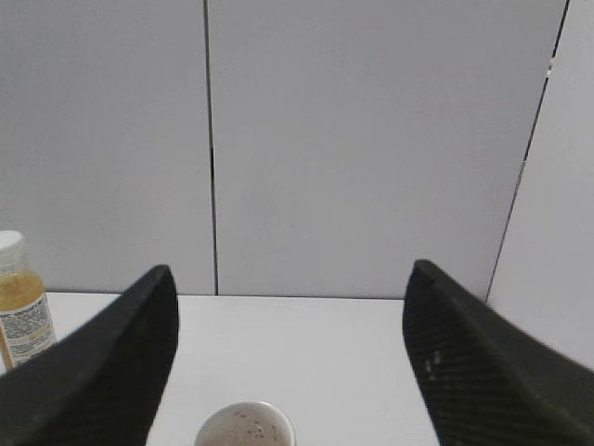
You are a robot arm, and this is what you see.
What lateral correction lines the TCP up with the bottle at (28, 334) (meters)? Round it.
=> 0.26 m to the left
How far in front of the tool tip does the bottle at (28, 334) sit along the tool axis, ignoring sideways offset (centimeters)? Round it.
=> 27 cm
